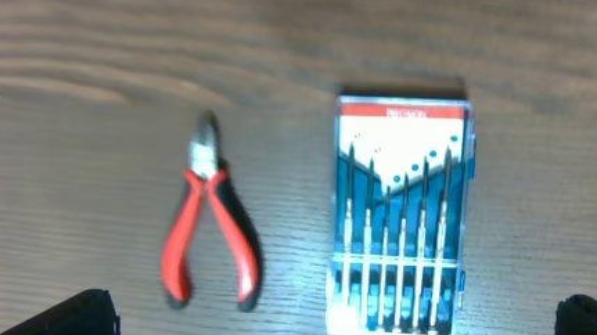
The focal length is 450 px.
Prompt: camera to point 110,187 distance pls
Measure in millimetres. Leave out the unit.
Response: 268

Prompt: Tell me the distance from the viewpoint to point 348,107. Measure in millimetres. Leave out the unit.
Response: 235

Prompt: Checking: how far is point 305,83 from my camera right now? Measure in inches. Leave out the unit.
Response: 9.5

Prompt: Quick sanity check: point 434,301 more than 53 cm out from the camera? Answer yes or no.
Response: no

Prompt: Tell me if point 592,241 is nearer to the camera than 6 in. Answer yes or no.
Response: no

